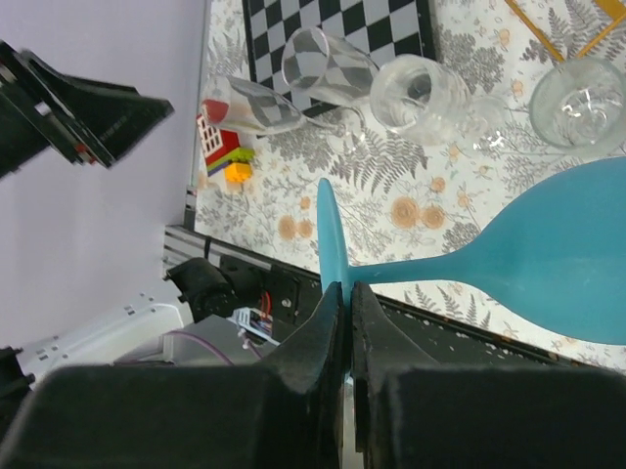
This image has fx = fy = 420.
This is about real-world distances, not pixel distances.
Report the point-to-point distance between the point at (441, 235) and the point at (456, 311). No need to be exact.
Approximately 9 centimeters.
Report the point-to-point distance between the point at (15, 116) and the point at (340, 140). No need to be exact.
Approximately 37 centimeters.
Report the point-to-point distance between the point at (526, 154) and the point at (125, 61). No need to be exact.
Approximately 72 centimeters.
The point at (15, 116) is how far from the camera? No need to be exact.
Maybe 36 centimeters.
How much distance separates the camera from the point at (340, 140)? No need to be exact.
Somewhere near 60 centimeters.
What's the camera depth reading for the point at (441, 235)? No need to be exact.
It's about 50 centimeters away.
